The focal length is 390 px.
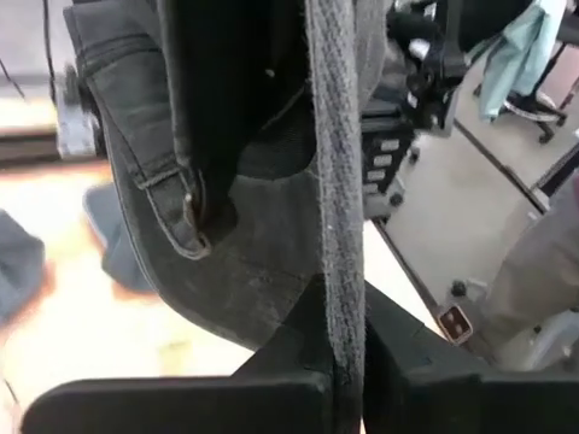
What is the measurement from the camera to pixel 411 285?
0.56 meters

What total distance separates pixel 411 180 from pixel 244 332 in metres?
1.95

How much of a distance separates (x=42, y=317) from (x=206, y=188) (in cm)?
42.2

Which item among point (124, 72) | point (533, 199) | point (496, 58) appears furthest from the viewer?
point (533, 199)

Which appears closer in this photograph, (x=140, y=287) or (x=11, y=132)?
(x=140, y=287)

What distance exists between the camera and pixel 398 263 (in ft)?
1.93

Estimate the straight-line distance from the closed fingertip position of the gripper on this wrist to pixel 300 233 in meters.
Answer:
0.03

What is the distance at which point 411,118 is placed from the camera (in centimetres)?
81.7

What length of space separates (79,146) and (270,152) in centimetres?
58.5

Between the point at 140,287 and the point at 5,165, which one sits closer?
the point at 140,287

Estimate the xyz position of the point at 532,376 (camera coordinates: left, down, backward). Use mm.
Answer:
(-22, 14, -34)

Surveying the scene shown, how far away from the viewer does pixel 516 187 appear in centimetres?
207.2

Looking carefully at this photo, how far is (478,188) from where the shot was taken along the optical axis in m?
2.01

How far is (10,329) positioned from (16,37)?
8.349 feet

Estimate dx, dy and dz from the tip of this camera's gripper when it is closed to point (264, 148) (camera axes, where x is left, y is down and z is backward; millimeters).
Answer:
(20, -42, -16)

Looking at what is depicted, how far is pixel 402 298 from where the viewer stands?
1.764ft

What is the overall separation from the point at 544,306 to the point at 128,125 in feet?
3.37

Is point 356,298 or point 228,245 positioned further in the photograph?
point 228,245

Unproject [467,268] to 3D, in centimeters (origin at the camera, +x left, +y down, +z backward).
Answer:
(-75.2, 21.7, -162.7)

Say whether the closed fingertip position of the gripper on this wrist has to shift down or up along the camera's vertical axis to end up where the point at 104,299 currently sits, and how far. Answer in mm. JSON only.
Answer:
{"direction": "down", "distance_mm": 78}

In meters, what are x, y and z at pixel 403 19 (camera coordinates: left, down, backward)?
(-0.410, -0.709, -1.395)

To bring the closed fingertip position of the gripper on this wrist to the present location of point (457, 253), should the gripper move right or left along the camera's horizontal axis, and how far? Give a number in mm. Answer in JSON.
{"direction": "right", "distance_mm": 717}

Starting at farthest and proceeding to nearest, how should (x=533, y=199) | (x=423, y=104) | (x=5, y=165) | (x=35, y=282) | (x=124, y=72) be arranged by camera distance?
(x=533, y=199), (x=423, y=104), (x=5, y=165), (x=35, y=282), (x=124, y=72)

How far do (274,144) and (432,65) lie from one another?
0.73 meters

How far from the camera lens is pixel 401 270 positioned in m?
0.57

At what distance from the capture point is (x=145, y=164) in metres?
0.14

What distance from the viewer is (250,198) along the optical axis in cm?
13.1
